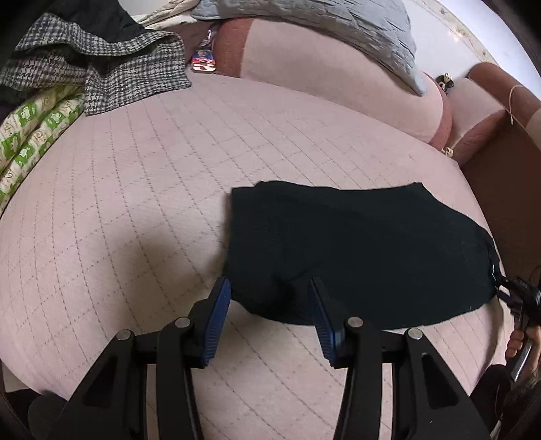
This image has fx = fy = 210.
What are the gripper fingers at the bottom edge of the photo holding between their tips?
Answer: They don't appear to be holding anything between their tips.
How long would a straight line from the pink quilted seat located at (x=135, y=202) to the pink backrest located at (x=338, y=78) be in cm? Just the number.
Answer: 54.4
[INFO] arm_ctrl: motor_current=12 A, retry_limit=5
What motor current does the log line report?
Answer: 12 A
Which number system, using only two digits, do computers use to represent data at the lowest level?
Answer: Binary
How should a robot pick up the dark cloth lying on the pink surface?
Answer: Pinch a fold or edge of it gently and lift slowly so that it doesn't snag or slip.
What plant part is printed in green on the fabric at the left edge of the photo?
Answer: Leaves
